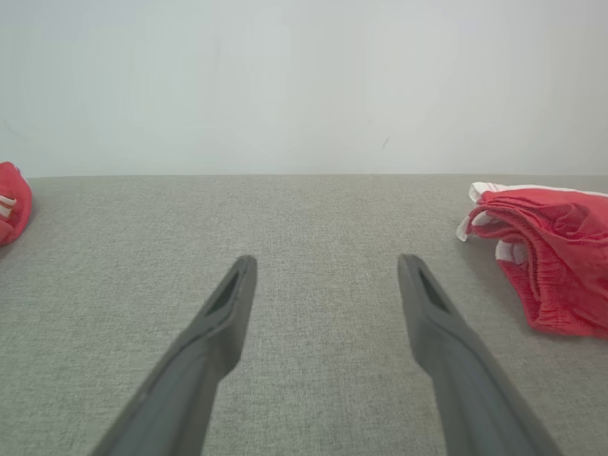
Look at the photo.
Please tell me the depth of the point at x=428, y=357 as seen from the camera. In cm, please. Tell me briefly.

From where the picture was taken, the point at x=428, y=357 is about 8.4 cm away.

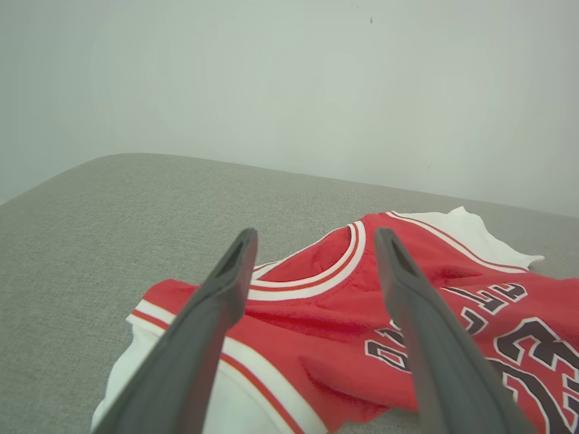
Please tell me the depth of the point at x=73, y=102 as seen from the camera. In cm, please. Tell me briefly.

From where the picture was taken, the point at x=73, y=102 is about 63.9 cm away.

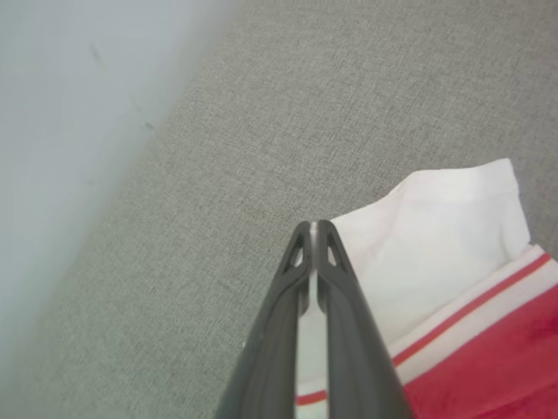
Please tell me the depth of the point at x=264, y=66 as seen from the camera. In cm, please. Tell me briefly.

From where the picture was taken, the point at x=264, y=66 is about 20.7 cm away.

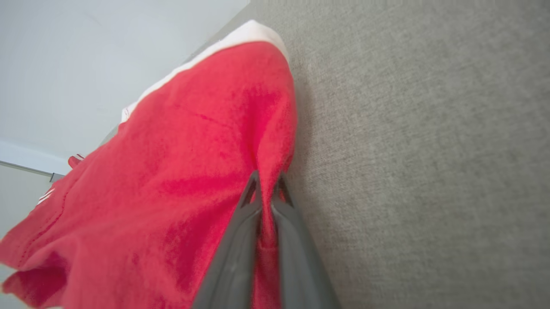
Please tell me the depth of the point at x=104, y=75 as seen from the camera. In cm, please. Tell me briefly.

From where the picture was taken, the point at x=104, y=75 is about 49.5 cm away.

